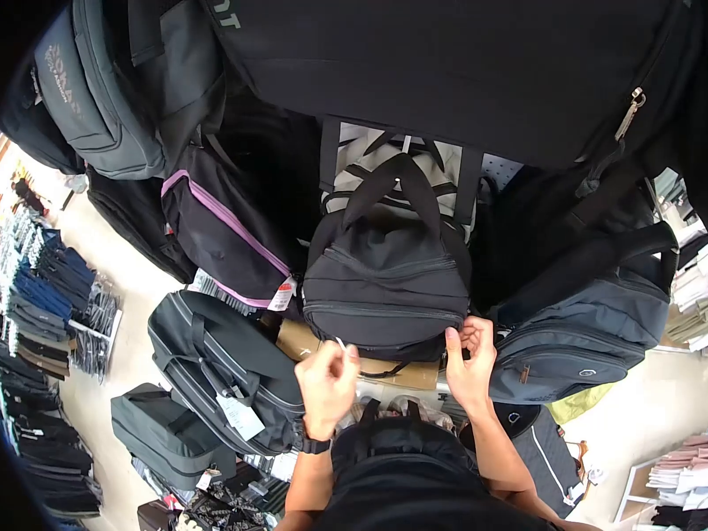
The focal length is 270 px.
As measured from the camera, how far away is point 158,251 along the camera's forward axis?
564mm

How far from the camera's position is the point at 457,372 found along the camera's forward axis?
349mm

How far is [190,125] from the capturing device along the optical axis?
200 millimetres

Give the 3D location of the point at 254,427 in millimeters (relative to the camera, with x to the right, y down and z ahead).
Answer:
(-248, 374, 528)

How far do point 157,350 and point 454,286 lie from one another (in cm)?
73.1

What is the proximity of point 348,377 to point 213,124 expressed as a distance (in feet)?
1.072

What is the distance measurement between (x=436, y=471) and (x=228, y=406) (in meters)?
0.461

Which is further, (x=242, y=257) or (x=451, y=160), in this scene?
(x=242, y=257)

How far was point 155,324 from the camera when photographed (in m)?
0.599

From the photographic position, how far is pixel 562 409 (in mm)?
1004

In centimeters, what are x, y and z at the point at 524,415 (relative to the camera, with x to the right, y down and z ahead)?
(47.4, 43.6, 57.7)

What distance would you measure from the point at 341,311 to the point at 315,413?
148mm

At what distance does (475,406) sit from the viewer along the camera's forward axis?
33.7 cm

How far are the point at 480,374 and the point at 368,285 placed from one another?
20.9 centimetres

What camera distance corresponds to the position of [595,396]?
2.973 ft

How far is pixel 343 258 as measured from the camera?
0.935 ft

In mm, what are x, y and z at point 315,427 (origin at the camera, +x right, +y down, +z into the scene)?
(-58, 220, 324)

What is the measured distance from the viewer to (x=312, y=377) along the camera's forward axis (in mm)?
321

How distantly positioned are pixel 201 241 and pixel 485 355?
1.456ft
